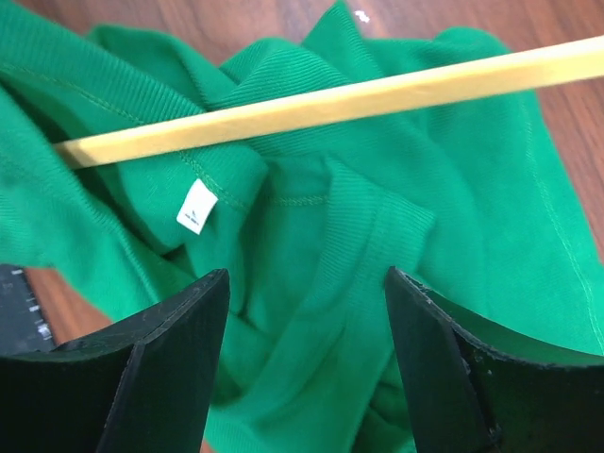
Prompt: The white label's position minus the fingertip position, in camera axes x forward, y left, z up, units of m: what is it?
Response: (-0.009, 0.040, 0.030)

